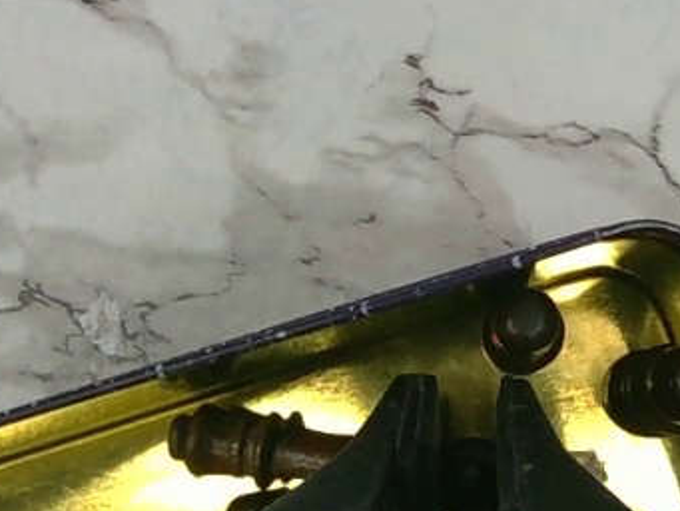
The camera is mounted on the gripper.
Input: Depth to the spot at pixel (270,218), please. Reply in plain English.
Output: Roughly 18.4 cm.
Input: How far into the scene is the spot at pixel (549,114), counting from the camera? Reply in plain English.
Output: Approximately 17.7 cm.
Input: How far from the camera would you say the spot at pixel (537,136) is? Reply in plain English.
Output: It's about 17.7 cm away.
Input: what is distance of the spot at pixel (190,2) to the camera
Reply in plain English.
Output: 19.6 cm from the camera.
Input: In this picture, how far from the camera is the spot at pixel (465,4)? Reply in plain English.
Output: It's roughly 18.5 cm from the lens.
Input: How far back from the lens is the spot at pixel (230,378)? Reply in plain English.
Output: 16.0 cm.
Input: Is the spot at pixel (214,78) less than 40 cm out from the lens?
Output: yep
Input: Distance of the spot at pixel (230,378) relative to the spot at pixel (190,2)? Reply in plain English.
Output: Estimated: 8.5 cm.
